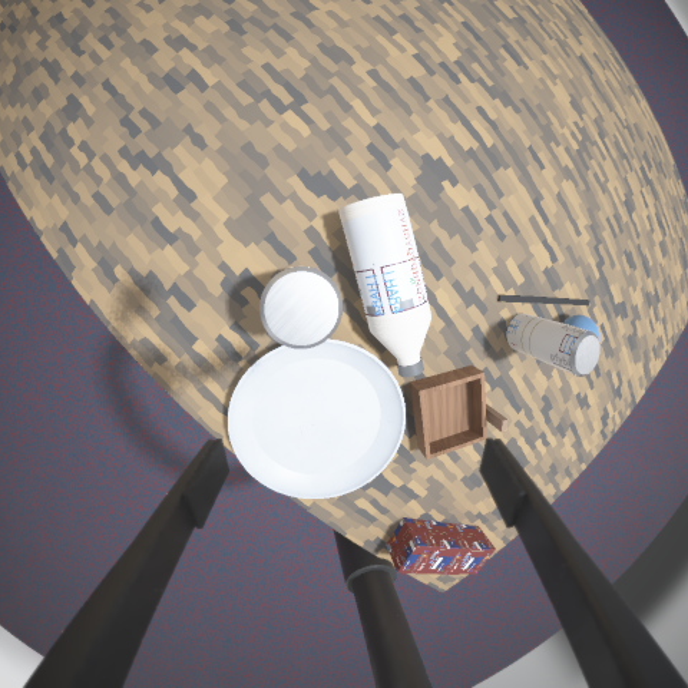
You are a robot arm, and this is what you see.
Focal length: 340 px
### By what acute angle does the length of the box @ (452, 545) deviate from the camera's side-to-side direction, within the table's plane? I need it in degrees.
23°

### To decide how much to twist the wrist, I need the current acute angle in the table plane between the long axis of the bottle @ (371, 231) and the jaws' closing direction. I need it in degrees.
75°

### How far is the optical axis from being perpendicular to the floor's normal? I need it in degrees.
74°

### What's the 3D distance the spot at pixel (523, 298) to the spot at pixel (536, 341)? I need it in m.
0.083 m

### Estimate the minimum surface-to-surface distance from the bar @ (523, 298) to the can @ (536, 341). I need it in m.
0.015 m

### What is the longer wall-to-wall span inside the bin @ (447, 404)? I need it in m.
0.089 m

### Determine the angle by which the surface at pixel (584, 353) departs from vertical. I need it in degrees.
89°

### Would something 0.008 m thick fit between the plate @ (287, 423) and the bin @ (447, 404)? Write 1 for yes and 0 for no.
1

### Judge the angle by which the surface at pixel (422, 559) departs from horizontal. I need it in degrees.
0°

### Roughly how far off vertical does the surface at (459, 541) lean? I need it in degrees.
2°

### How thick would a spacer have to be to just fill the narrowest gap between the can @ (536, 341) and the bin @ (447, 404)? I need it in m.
0.062 m

